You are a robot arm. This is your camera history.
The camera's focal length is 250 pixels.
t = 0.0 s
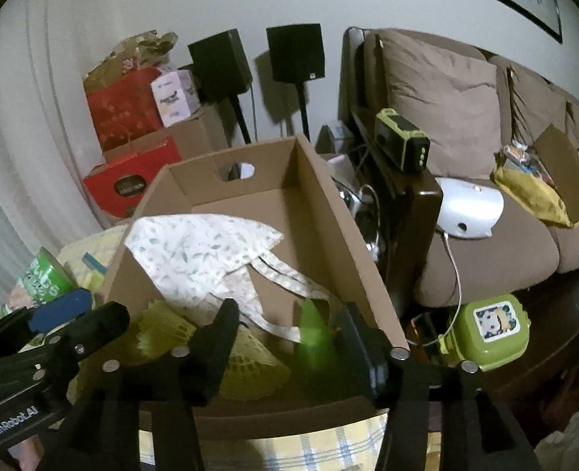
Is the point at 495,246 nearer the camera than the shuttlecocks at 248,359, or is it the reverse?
the shuttlecocks at 248,359
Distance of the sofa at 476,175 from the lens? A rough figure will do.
26 inches
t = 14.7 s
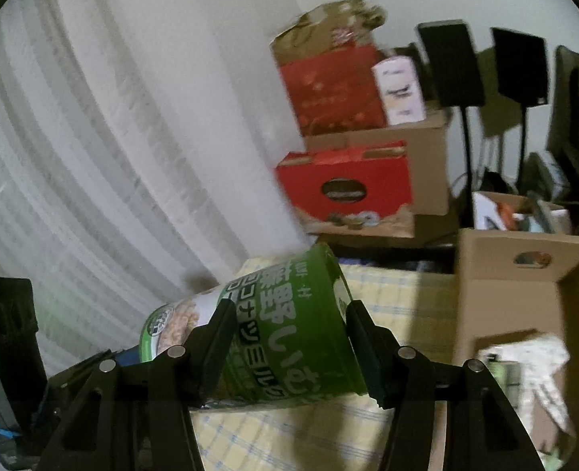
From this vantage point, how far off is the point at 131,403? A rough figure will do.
2 inches
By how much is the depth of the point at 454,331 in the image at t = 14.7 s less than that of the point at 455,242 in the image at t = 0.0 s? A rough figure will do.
10 inches
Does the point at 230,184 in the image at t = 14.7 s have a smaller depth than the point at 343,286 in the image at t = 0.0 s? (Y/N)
N
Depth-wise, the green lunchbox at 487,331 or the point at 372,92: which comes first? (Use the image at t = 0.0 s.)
the green lunchbox at 487,331
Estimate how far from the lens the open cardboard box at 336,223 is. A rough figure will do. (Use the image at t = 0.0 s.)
8 inches
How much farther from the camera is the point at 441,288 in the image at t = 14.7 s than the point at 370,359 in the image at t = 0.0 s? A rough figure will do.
8 inches
